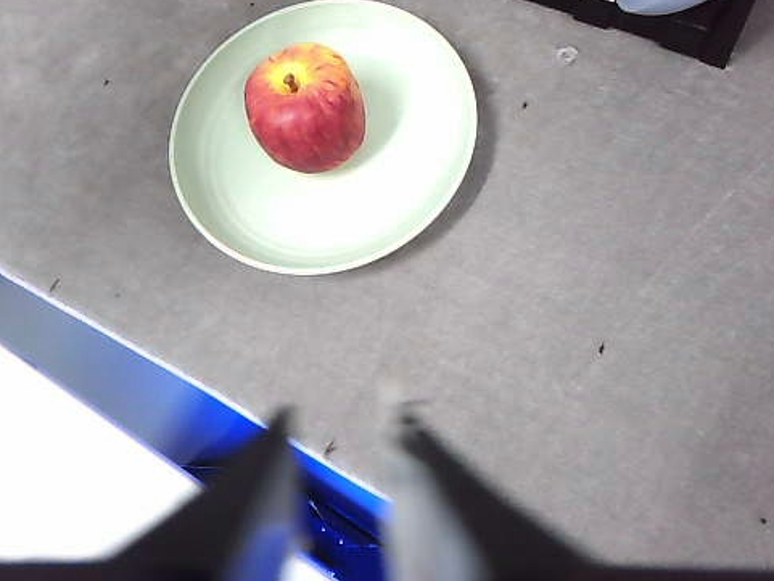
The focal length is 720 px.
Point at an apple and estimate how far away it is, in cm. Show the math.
Pixel: (303, 94)
Edge pixels: (277, 52), (334, 166)
Size in pixels = √((334 − 277)² + (166 − 52)²) = 127 px
Physical size ≈ 7.4 cm
Distance from the camera = focal length × physical size / size in pixels = 720 × 7.4 / 127 = 42.0 cm
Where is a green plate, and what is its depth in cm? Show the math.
Pixel: (285, 221)
Edge pixels: (182, 207), (464, 66)
Size in pixels = √((464 − 182)² + (207 − 66)²) = 315 px
Physical size ≈ 20.0 cm
Distance from the camera = focal length × physical size / size in pixels = 720 × 20.0 / 315 = 45.7 cm
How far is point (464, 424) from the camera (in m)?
0.407
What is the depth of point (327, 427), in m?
0.421
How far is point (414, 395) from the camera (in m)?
0.418
